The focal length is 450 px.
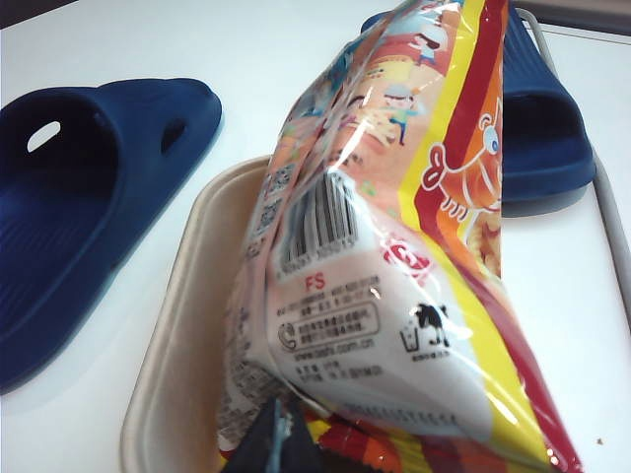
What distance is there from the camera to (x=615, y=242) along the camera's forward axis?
24.2cm

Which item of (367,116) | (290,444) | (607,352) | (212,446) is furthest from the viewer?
(607,352)

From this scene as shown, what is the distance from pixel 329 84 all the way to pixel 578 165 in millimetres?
155

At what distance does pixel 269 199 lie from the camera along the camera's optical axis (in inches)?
6.39

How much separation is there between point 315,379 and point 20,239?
231 millimetres

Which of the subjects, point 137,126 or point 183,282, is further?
point 137,126

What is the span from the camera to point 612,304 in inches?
8.50

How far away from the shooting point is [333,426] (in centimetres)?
12.7

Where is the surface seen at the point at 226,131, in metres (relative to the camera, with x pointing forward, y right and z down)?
(0.370, -0.078, -0.085)

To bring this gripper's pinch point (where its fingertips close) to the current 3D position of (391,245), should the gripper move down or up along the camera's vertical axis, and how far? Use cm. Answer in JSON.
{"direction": "up", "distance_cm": 3.5}

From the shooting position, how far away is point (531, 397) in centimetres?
8.6

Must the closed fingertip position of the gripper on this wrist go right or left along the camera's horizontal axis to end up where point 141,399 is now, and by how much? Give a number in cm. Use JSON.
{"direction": "left", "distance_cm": 5.2}

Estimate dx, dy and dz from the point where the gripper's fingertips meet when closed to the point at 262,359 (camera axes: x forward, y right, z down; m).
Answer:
(0.029, -0.007, -0.003)

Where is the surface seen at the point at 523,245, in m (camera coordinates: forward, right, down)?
(0.248, 0.111, 0.006)

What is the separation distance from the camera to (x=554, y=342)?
20.6 centimetres

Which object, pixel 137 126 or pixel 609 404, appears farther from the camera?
pixel 137 126

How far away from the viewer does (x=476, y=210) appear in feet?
0.495

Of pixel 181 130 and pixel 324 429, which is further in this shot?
pixel 181 130

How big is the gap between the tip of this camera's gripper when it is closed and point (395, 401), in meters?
0.025

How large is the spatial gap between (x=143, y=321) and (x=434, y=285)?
0.188 m

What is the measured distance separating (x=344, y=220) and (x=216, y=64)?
41.1 cm

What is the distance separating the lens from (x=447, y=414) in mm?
89

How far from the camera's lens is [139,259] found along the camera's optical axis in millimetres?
274

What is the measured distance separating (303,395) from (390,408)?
0.104ft

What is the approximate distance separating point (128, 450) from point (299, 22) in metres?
0.498

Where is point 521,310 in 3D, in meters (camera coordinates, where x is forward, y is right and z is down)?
(0.219, 0.097, 0.037)

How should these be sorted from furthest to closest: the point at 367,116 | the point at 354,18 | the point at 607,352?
the point at 354,18, the point at 607,352, the point at 367,116
